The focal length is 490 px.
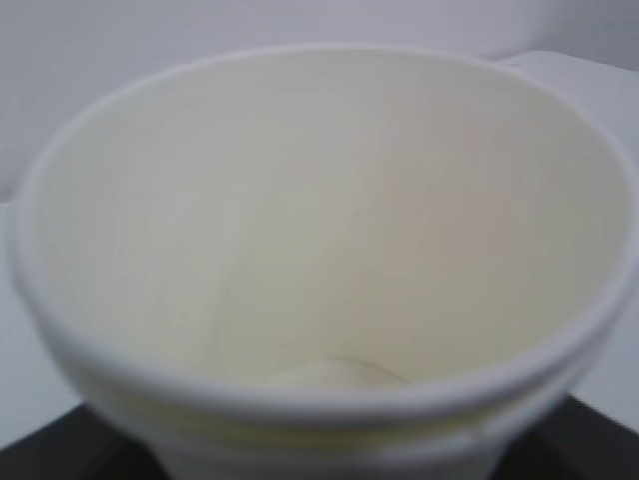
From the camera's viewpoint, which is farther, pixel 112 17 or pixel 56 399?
pixel 112 17

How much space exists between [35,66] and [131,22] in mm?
71

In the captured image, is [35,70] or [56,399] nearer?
[56,399]

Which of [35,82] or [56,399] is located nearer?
[56,399]

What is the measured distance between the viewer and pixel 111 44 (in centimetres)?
35.1

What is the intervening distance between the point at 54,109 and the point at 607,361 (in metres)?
0.369

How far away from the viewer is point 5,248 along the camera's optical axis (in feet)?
0.935

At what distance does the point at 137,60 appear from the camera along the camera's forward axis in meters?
0.367

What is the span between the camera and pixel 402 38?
516 mm

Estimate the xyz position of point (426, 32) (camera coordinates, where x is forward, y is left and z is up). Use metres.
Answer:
(0.533, -0.116, 0.206)

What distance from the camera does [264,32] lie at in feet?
1.382

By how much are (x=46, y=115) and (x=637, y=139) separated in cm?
46.6

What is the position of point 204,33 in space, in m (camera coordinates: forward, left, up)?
(0.388, 0.091, 0.149)

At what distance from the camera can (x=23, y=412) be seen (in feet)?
0.650

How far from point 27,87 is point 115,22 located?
0.074 metres

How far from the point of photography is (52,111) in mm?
347

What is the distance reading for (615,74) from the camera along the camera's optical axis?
0.581 metres

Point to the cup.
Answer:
(319, 271)
